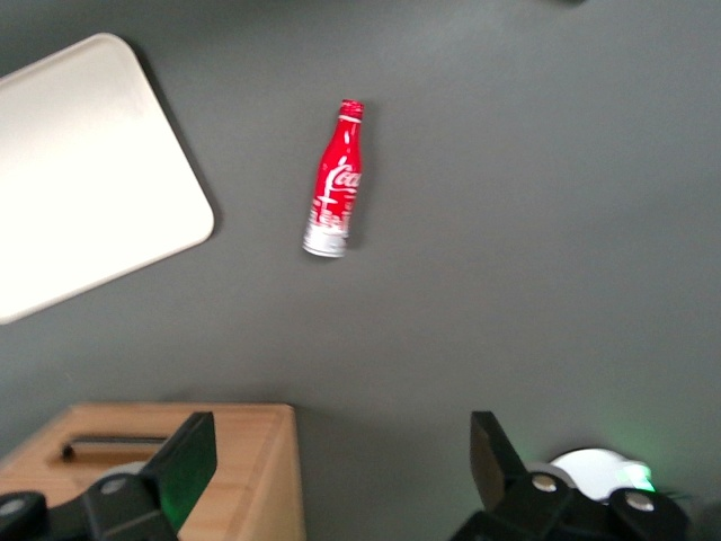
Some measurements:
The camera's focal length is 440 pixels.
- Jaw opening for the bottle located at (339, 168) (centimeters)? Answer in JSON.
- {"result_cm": 5.0}
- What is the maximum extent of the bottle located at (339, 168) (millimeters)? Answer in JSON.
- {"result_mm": 186}
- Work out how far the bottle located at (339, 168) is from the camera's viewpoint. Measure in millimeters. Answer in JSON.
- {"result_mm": 509}
